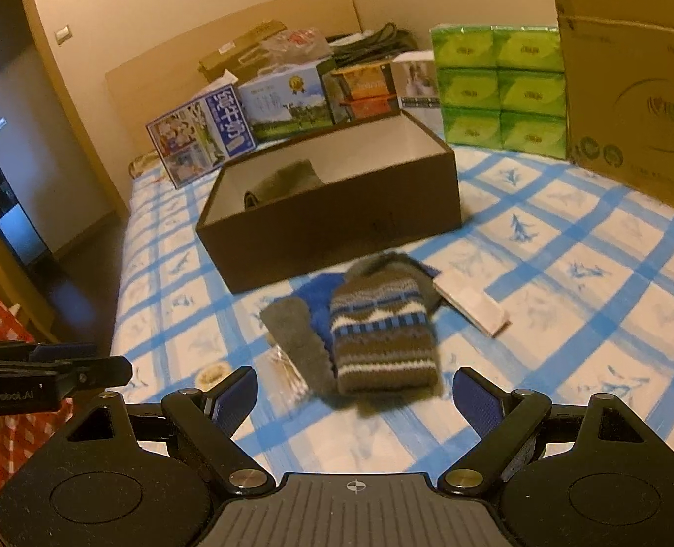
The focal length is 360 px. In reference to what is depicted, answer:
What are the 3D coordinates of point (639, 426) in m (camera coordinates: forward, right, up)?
(0.058, 0.070, -0.035)

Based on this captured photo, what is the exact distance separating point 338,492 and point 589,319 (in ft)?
1.200

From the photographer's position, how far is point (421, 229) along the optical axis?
48.2 centimetres

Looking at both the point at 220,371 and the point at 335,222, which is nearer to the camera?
the point at 220,371

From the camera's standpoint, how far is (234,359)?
420 mm

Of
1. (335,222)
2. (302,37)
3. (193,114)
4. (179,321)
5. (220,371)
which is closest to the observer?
(220,371)

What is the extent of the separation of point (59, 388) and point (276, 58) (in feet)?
4.803

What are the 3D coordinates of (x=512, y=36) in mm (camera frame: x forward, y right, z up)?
(491, 299, 419)

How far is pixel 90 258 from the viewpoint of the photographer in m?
2.354

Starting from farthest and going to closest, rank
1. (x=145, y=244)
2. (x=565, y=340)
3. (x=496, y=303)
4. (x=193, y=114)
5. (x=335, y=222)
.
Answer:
(x=193, y=114) → (x=145, y=244) → (x=335, y=222) → (x=496, y=303) → (x=565, y=340)

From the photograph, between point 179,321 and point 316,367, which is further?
point 179,321

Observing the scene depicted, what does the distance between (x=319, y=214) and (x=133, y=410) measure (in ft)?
1.269

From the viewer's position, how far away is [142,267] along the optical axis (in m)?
0.684

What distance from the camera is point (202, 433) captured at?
72 mm

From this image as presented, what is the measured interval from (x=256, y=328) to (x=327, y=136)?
371mm

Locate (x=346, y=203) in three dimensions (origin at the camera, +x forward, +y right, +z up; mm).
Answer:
(447, 11, 86)

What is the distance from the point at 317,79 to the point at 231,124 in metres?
0.290

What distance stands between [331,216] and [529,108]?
17.01 inches

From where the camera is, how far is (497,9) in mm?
965

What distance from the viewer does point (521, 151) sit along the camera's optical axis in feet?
2.006

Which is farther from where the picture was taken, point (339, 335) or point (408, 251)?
point (408, 251)

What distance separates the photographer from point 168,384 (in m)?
0.415

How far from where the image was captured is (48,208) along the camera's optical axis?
2.344m
